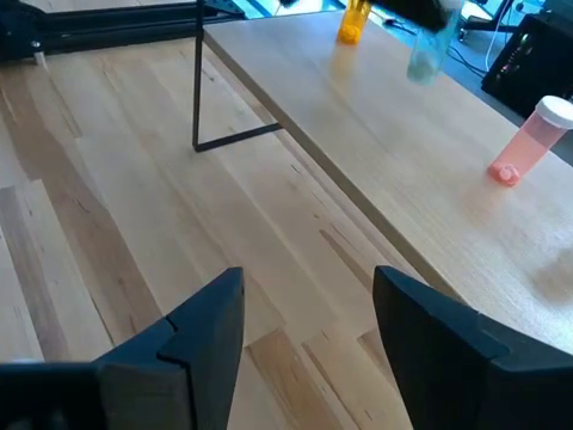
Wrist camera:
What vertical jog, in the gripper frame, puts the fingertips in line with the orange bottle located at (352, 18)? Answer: Up 104 mm
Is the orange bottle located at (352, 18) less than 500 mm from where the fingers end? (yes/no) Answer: Yes
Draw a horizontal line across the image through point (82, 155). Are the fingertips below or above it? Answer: Below
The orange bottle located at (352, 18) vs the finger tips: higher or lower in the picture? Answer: Higher
